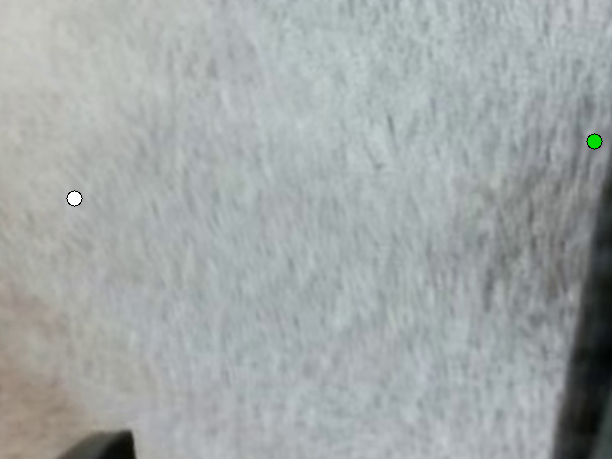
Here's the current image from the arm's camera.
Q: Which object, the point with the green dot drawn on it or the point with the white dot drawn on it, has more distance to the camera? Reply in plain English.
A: That would be the point with the white dot drawn on it.
